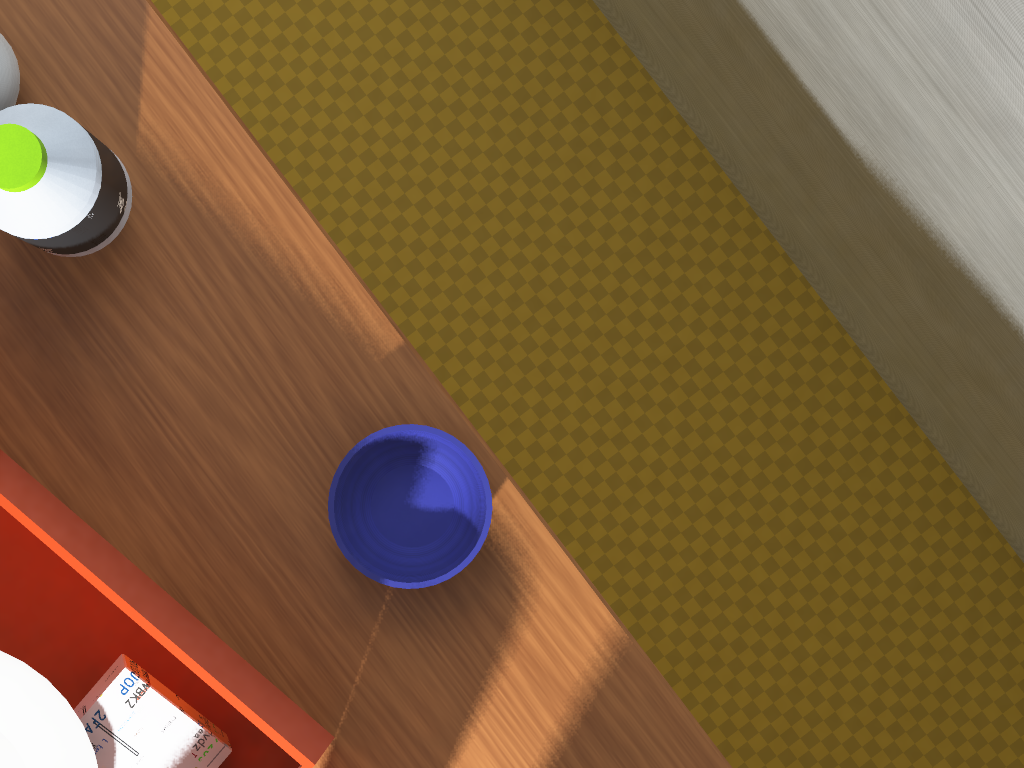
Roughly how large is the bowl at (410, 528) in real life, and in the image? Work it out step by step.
True size ≈ 8.3 cm
Endpoints: (410, 424), (410, 588)
Size in the image = 588 - 424 = 164 px
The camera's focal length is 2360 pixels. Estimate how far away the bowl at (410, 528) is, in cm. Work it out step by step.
Depth = focal length · true size / size in the image = 2360 · 8.3 / 164 = 119.4 cm
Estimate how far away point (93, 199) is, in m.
1.136
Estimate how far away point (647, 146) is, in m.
1.949
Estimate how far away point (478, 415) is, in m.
1.940
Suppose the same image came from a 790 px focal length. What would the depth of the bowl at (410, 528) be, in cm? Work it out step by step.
Depth = focal length · true size / size in the image = 790 · 8.3 / 164 = 40.0 cm
